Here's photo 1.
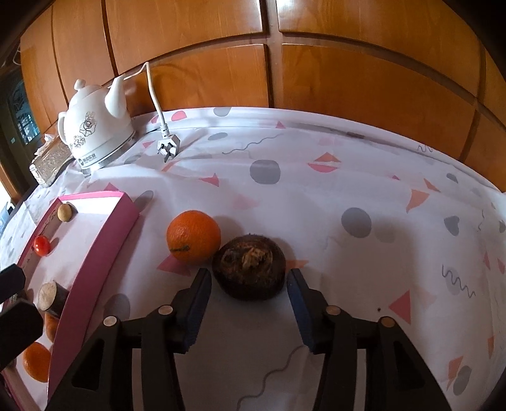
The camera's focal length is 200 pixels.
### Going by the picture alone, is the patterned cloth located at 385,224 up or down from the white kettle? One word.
Down

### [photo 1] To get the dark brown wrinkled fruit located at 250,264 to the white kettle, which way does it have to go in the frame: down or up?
Up

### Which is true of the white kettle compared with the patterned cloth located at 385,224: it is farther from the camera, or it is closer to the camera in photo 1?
Farther

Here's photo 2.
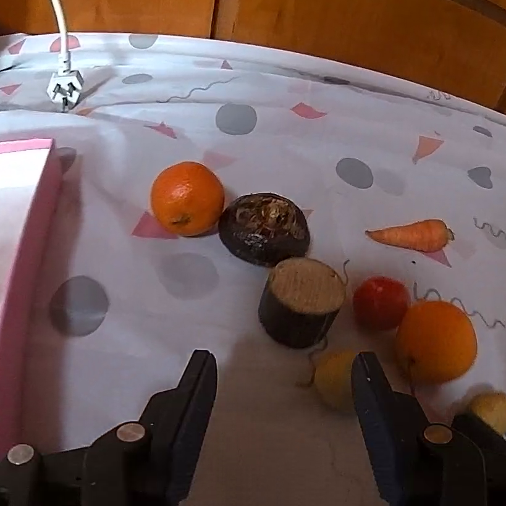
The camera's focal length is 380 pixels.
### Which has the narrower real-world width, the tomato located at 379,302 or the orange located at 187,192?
The tomato

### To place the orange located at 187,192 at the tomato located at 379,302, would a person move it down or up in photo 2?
Down

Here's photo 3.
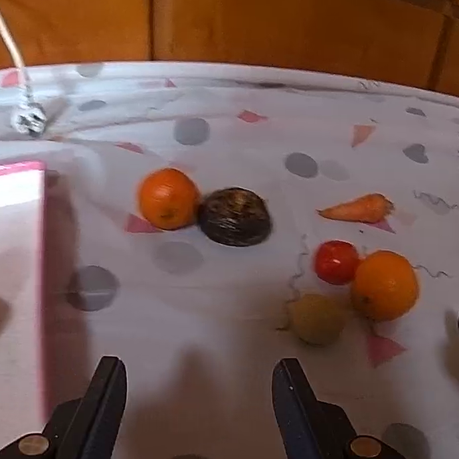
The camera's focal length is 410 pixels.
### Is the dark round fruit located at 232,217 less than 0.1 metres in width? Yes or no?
Yes

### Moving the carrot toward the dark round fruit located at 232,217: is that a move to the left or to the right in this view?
Left

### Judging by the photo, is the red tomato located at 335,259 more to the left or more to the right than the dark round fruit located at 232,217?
Right

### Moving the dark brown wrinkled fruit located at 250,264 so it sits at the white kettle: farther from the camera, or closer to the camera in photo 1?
Farther

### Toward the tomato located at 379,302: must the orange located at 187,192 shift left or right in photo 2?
Right

